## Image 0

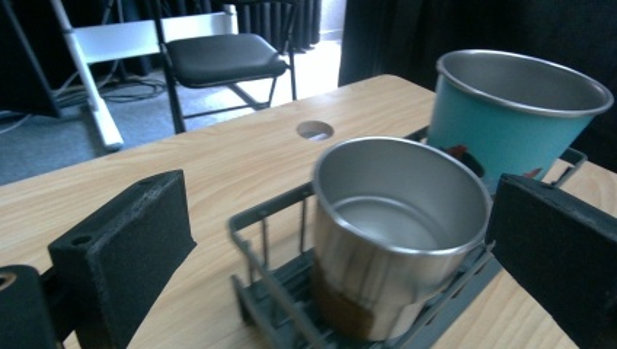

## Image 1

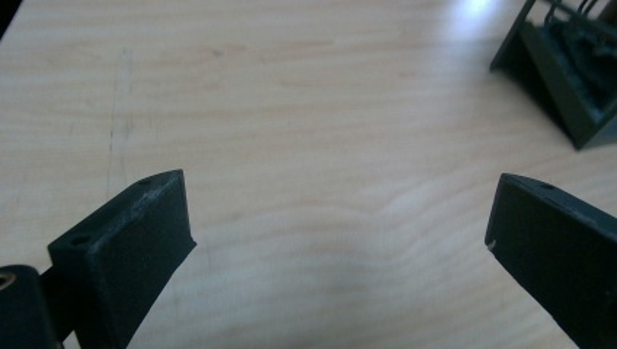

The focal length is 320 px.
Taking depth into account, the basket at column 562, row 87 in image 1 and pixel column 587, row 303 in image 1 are 20 centimetres apart.
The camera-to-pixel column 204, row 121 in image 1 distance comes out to 19 centimetres.
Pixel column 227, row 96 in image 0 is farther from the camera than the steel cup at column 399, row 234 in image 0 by 157 centimetres.
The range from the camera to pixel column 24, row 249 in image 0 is 25 centimetres.
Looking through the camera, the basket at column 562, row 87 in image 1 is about 20 centimetres away.
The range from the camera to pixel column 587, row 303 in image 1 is 6 centimetres.
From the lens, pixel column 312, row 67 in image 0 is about 222 centimetres away.
